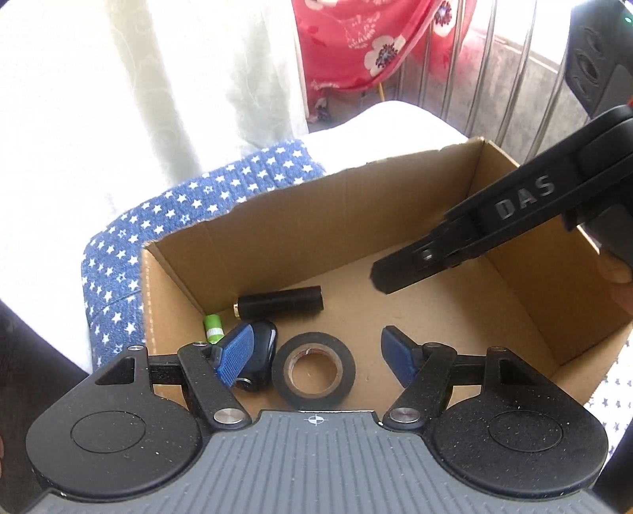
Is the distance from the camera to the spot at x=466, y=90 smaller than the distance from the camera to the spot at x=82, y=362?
no
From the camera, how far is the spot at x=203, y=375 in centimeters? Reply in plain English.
Approximately 7.6cm.
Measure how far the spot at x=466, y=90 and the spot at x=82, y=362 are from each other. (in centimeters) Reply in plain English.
They're about 132.3cm apart.
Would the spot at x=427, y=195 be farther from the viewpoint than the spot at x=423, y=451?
yes
